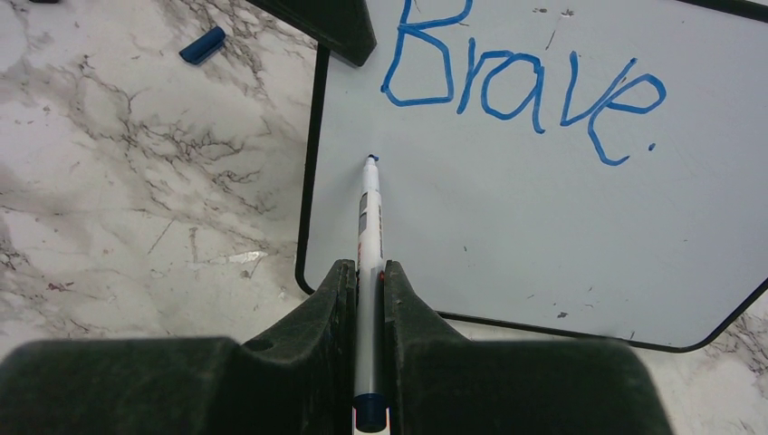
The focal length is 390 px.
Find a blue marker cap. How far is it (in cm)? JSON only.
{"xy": [209, 43], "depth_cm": 32.7}
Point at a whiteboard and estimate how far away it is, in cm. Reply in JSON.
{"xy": [561, 121], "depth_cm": 19.1}
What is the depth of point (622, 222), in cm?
22.4
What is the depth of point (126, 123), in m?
0.30
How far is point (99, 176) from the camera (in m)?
0.28
